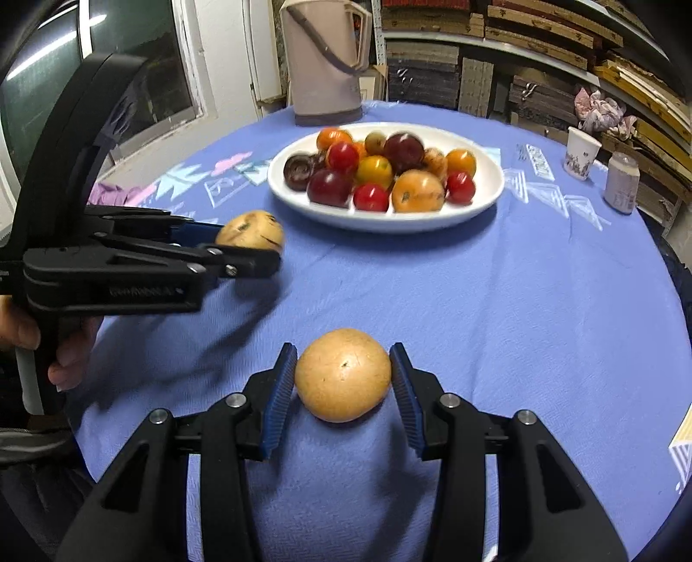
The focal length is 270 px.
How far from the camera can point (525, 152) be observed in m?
0.36

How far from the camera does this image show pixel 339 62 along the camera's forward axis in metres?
0.37

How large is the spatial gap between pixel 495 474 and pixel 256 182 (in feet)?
1.24

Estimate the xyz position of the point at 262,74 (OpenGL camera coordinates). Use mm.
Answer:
(-487, 1303, -1206)

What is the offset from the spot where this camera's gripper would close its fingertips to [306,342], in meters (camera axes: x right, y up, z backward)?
(-0.023, 0.001, -0.032)

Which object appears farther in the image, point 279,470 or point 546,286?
point 546,286

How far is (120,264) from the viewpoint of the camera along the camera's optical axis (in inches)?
3.08

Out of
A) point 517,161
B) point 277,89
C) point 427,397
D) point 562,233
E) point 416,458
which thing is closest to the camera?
point 427,397

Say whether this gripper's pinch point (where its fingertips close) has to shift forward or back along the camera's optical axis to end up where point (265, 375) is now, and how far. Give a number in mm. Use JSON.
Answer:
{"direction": "back", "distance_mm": 37}

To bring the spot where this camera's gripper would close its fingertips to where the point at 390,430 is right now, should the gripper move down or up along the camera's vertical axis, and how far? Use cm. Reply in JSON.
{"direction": "down", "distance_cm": 3.8}

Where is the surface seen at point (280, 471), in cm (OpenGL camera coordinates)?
(-3.1, -9.5, -10.9)

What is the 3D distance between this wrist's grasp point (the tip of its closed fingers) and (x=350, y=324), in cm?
4.0

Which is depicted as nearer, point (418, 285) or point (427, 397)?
point (427, 397)

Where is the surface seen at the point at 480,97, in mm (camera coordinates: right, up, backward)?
(711, 957, -965)

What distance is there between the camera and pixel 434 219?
0.18 m

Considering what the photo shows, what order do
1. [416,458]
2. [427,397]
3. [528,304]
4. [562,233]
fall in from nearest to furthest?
[427,397] → [416,458] → [528,304] → [562,233]

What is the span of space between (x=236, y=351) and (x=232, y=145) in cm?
46.8

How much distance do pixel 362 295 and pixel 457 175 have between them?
0.15 meters

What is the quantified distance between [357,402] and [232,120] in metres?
1.64

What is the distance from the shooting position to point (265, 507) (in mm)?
94

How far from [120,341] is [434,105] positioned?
155.9 centimetres

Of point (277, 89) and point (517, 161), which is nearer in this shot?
point (517, 161)

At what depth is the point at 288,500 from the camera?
0.10m

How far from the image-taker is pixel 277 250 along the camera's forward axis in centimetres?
16.5

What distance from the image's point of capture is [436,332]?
0.516 feet

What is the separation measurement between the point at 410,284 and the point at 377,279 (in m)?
0.02

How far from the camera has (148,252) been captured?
96 mm
